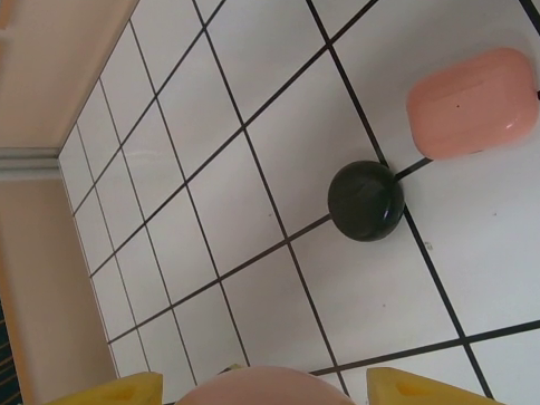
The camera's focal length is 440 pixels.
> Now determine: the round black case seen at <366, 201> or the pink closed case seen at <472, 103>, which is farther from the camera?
the round black case
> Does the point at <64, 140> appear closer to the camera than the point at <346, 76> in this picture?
no
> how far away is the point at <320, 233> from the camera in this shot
31.4 centimeters
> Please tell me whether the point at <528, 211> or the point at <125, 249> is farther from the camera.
the point at <125, 249>
